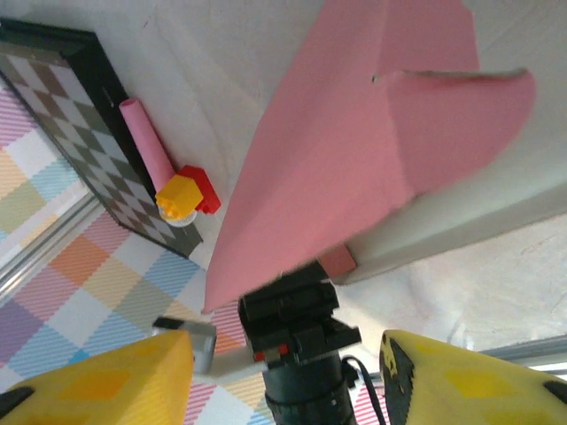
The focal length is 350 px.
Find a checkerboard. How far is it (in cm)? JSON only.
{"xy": [40, 75], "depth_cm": 37.3}
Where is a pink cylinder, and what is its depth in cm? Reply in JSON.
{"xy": [158, 164], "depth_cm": 42.2}
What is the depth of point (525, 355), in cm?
36.0
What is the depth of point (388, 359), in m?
0.08
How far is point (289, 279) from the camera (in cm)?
23.1
